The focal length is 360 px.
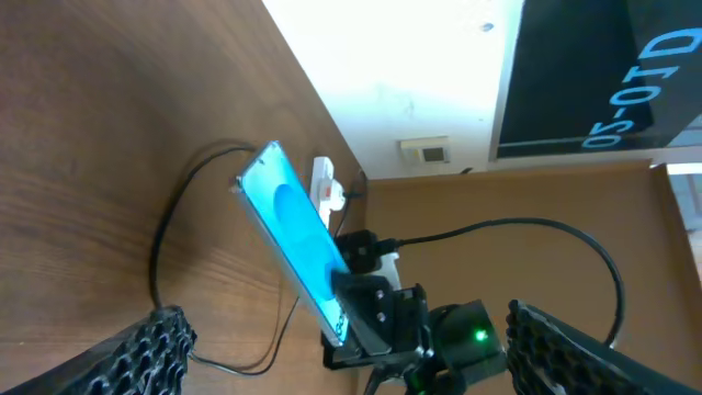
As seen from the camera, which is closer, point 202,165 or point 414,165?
point 202,165

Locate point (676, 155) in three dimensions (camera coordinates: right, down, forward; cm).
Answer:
(84.8, -11.1, 92.1)

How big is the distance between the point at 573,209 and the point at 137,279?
0.985 meters

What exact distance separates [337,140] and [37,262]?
67.1 centimetres

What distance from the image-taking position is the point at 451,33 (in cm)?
58.8

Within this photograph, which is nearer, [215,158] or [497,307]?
[215,158]

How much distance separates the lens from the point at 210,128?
0.412m

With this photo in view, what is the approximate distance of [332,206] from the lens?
0.689m

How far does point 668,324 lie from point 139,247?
3.376ft

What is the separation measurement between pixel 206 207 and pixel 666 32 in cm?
77.3

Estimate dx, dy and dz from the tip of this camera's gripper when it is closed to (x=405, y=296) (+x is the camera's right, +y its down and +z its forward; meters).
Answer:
(0.050, 0.058, 0.234)

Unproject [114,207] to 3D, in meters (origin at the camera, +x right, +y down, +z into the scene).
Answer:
(-0.197, 0.008, 0.292)

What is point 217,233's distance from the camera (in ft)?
1.376

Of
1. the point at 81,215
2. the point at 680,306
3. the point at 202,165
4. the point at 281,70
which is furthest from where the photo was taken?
the point at 680,306

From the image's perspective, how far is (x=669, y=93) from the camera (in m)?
0.743

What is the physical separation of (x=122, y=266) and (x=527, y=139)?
3.043 ft

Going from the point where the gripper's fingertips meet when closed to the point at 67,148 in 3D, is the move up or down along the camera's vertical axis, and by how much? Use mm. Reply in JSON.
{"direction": "up", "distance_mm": 70}

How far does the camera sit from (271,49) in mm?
561

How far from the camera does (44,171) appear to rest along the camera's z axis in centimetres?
24.3

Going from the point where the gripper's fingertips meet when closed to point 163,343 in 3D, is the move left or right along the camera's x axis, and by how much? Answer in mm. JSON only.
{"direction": "left", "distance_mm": 45}

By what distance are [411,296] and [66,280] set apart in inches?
10.77

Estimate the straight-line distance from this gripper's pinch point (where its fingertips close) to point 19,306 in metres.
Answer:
0.253

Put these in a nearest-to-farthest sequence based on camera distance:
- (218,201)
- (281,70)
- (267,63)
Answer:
(218,201), (267,63), (281,70)

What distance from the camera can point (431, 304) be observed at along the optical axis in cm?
94.8

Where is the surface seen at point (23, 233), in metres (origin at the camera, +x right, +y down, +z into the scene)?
(-0.214, 0.023, 0.230)

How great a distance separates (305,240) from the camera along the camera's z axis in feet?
0.829

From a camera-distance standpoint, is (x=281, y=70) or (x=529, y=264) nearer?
(x=281, y=70)
